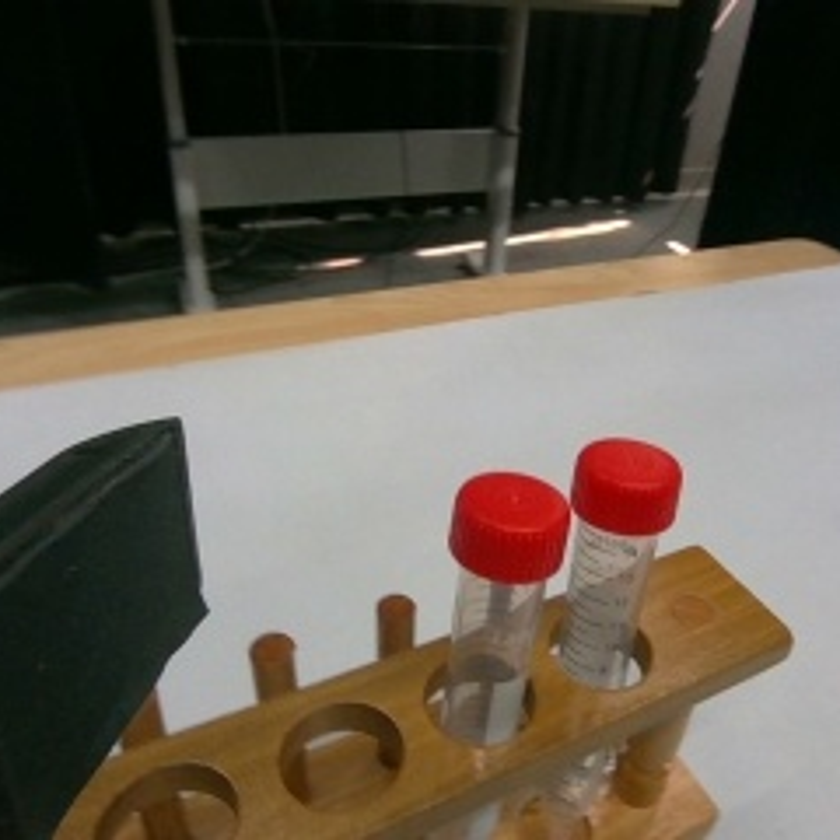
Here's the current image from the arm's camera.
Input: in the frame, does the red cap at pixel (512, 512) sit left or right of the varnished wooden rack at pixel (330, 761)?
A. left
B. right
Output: B
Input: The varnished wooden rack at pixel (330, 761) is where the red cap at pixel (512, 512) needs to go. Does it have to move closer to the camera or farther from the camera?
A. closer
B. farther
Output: B
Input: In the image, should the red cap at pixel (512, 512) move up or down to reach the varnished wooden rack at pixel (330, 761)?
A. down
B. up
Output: A
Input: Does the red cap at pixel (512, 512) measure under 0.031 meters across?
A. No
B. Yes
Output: B
